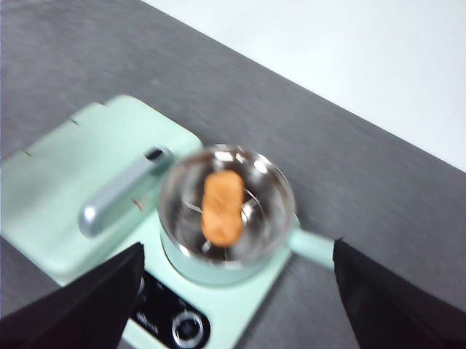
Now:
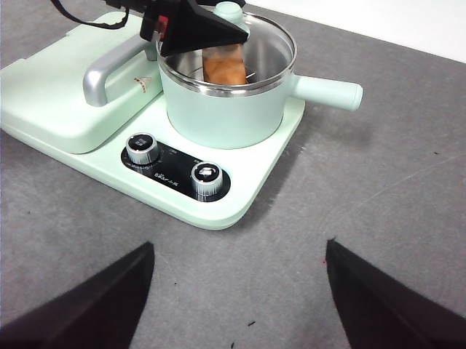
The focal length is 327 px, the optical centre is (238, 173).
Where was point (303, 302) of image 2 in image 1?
out of view
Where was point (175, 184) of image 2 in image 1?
[156, 331]
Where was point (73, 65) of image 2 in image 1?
[72, 171]
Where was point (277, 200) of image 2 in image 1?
[256, 333]
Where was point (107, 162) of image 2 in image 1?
hidden
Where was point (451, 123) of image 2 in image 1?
[440, 253]
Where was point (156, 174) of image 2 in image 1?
[137, 314]
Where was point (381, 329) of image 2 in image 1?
on the gripper
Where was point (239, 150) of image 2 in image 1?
[225, 290]
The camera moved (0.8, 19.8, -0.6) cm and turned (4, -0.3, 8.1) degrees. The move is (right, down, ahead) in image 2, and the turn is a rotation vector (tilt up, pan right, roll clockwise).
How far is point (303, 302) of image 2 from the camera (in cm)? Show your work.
Match in image 1: out of view, so can't triangulate
Depth ≈ 34.0 cm
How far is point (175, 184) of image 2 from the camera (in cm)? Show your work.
Match in image 1: (156, 331)
Lens distortion: small
Without the rotation = (156, 331) rotated by (-4, 0.3, -8.1) degrees = (180, 370)
Shift in y = 370 − 184 = 186 px
Pixels from centre = 370 − 173 = 197 px
Depth = (focal length × move down − pixels from centre × move ahead) / shift = (327 × 19.8 − 197 × (-0.6)) / 186 = (6474.6 − (-118.2)) / 186 = 6592.8 / 186 = 35.4 cm
